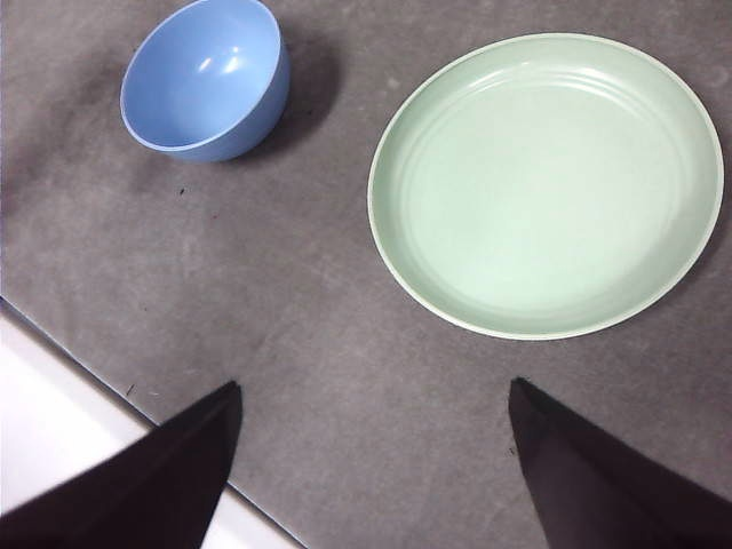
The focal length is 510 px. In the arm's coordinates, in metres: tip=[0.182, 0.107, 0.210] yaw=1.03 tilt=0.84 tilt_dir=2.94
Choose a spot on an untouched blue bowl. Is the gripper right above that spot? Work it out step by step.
Untouched blue bowl: pixel (207, 80)
Where the gripper would land: (490, 454)
Error right in the picture ≈ -0.204 m
Error up in the picture ≈ 0.294 m
Picture right, in the arm's axes = (cos(yaw), sin(yaw)) = (cos(1.03), sin(1.03)) = (0.515, 0.857)
Picture up, in the arm's axes = (-sin(yaw), cos(yaw)) = (-0.857, 0.515)
Move = error right × picture right + error up × picture up = -0.204 × (0.515, 0.857) + 0.294 × (-0.857, 0.515) = (-0.357, -0.023) m
Goal = tip + move = (0.182, 0.107) + (-0.357, -0.023) = (-0.175, 0.084) m
Length of the move = √((-0.357)² + (-0.023)²) = 0.358 m
Lined up (within 0.02 m)? 0.358 ≥ 0.02, so no
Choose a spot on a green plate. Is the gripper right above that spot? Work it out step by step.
Green plate: pixel (544, 182)
Where the gripper would land: (490, 454)
Error right in the picture ≈ 0.048 m
Error up in the picture ≈ 0.162 m
Picture right, in the arm's axes = (cos(yaw), sin(yaw)) = (cos(1.03), sin(1.03)) = (0.515, 0.857)
Picture up, in the arm's axes = (-sin(yaw), cos(yaw)) = (-0.857, 0.515)
Move = error right × picture right + error up × picture up = 0.048 × (0.515, 0.857) + 0.162 × (-0.857, 0.515) = (-0.114, 0.125) m
Goal = tip + move = (0.182, 0.107) + (-0.114, 0.125) = (0.068, 0.232) m
Length of the move = √((-0.114)² + 0.125²) = 0.169 m
Lined up (within 0.02 m)? 0.169 ≥ 0.02, so no
